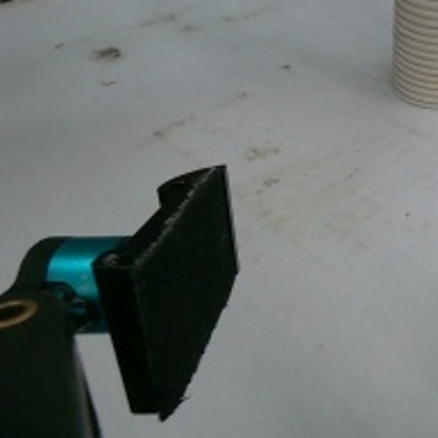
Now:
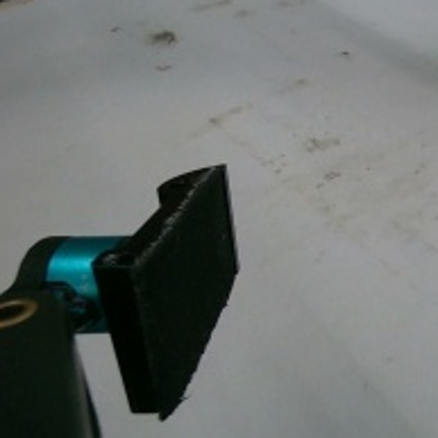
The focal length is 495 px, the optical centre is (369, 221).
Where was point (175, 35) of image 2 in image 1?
[121, 50]
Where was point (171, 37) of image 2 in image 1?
[116, 53]
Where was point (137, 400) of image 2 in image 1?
on the gripper
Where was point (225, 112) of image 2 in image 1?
[170, 125]
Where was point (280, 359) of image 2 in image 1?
[219, 352]
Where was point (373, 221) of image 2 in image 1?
[308, 223]
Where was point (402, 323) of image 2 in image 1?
[333, 314]
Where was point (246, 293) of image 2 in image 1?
hidden
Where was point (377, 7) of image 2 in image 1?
[319, 22]
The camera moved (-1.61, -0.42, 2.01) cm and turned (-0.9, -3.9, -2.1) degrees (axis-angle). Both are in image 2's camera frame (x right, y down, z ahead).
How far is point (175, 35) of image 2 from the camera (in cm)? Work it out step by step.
In image 1: (121, 50)
Lens distortion: small
Without the rotation = (121, 50) rotated by (0.9, 3.9, 2.1) degrees = (167, 38)
Disparity in x = 167 - 175 = -8 px, too small to triangulate
Depth ≈ 40.7 cm
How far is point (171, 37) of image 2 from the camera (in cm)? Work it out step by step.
In image 1: (116, 53)
Lens distortion: small
Without the rotation = (116, 53) rotated by (0.9, 3.9, 2.1) degrees = (162, 41)
Disparity in x = 162 - 171 = -9 px, too small to triangulate
Depth ≈ 40.5 cm
